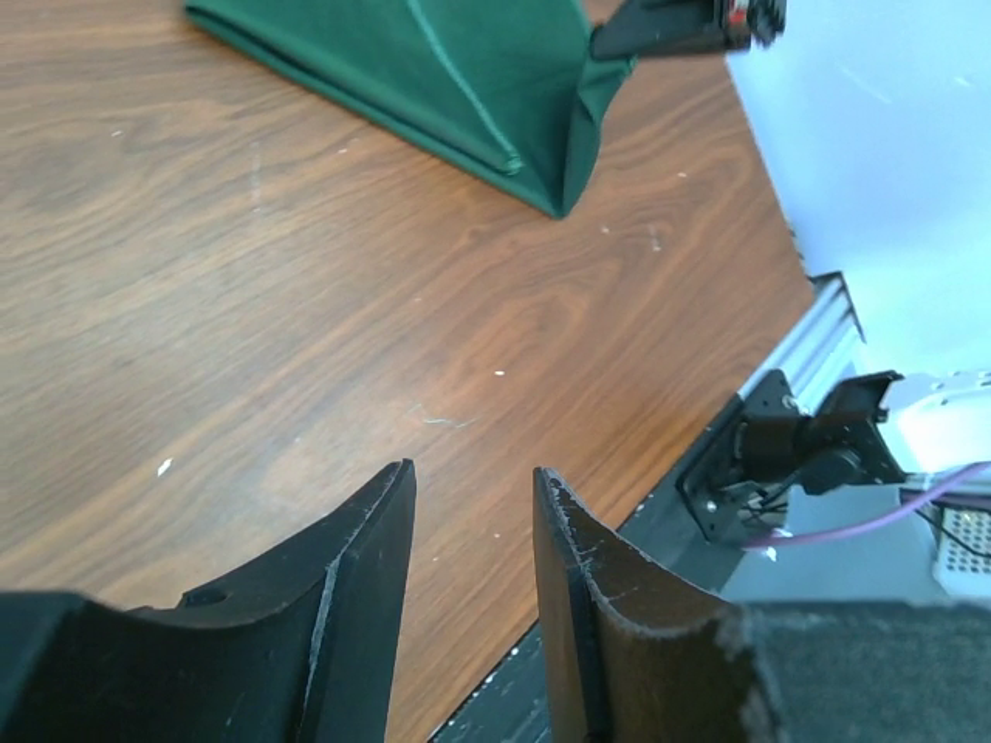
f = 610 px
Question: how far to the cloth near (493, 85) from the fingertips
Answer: 37.3 cm

